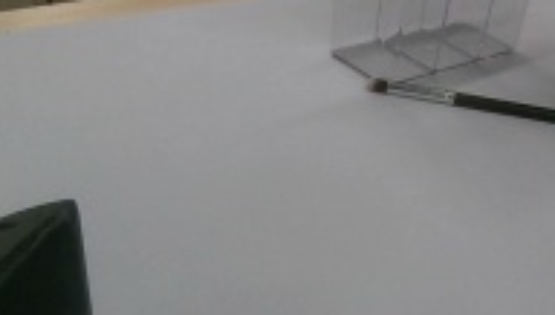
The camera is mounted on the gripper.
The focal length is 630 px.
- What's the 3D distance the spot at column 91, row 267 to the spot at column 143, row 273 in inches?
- about 0.8 inches
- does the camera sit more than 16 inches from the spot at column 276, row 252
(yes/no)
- no
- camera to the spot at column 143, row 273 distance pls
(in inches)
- about 9.5 inches
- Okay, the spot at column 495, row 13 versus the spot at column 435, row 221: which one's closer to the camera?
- the spot at column 435, row 221
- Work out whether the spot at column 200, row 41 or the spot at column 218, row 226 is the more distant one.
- the spot at column 200, row 41
